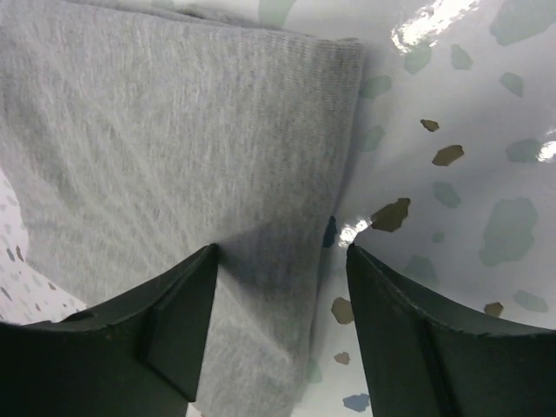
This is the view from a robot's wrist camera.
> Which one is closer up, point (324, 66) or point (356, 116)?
point (324, 66)
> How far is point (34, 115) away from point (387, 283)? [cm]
~21.6cm
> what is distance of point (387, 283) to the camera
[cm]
~9.9cm
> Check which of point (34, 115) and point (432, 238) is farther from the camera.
point (34, 115)
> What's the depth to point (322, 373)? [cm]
~19.1cm
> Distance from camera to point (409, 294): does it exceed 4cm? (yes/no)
yes
